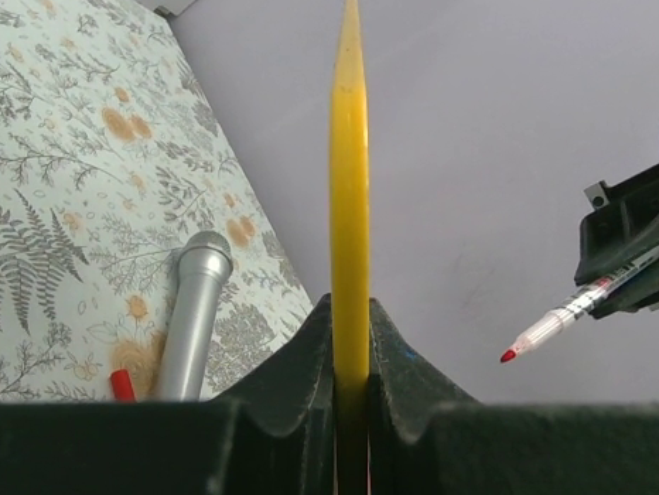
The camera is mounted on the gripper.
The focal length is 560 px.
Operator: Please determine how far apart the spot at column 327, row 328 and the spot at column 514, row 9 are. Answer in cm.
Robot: I'd say 72.6 centimeters.
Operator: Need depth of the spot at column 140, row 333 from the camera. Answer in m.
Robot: Its depth is about 0.431 meters.
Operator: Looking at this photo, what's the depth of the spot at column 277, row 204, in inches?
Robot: About 31.7 inches.
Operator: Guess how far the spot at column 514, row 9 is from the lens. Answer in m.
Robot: Its depth is about 0.712 meters.
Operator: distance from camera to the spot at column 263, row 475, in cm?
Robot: It's 4.0 centimeters away.
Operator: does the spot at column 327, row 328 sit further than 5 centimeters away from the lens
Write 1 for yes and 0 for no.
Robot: 1
